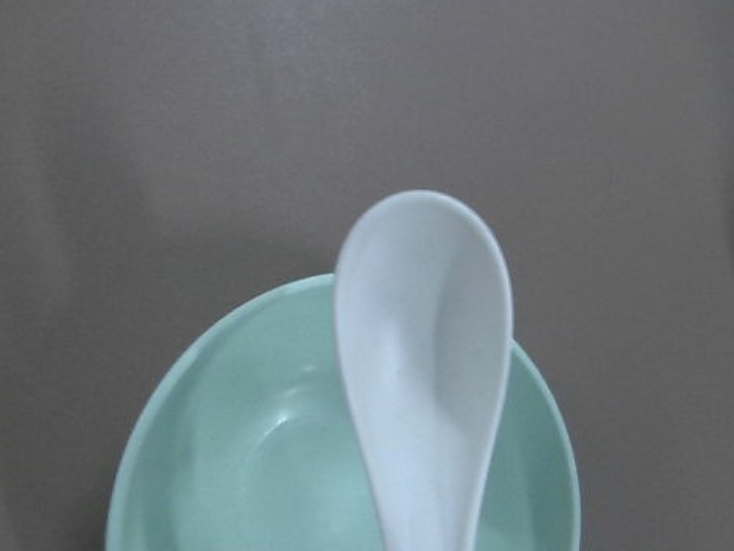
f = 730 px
### The point at (654, 409) — depth?
0.307 meters

### Is the point at (302, 65) out past 0.1 meters from the camera?
yep

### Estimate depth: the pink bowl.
I can't see the pink bowl here.

### Where in the image can you see a small white ceramic spoon?
(423, 357)

